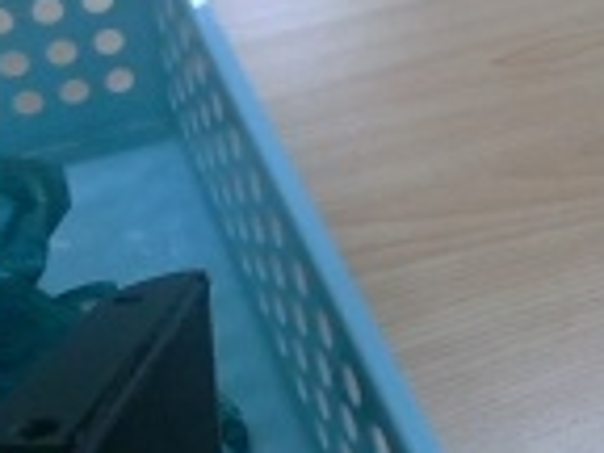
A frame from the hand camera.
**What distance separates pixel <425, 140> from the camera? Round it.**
Around 13 in.

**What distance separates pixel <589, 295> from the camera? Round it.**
Around 11 in.

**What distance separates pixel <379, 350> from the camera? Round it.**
Around 7 in.

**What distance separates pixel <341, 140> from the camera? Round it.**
Around 13 in.

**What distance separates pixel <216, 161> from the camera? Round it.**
Around 10 in.

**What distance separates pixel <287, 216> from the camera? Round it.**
Around 8 in.

